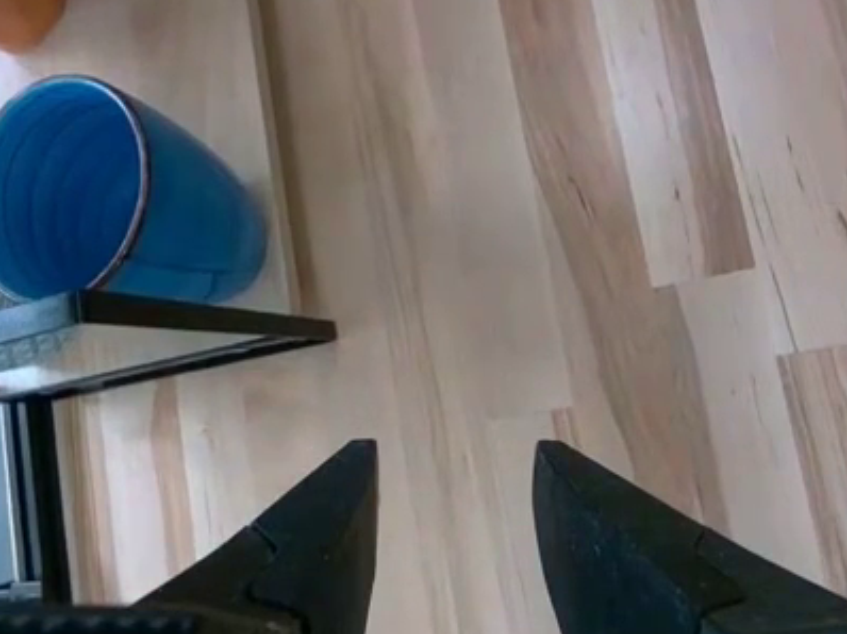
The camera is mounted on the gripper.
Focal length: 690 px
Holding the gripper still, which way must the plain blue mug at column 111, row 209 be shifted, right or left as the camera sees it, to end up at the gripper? right
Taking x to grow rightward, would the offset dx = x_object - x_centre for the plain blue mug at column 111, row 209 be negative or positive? negative
